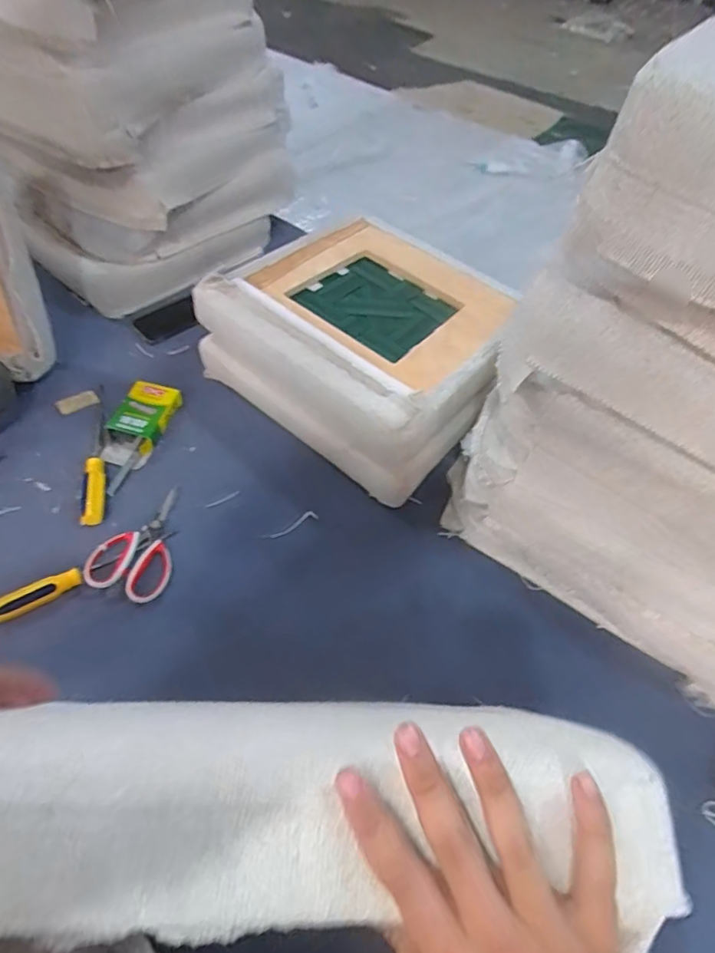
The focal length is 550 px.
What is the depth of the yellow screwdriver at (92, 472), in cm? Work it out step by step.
Opposite edges: (99, 402), (89, 527)
True span across the view: about 19.8 cm
Span in pixels = sqrt((99 - 89)^2 + (527 - 402)^2) = 125 px
Distance from the camera = focal length * true span / span in pixels = 550 * 19.8 / 125 = 87.1 cm
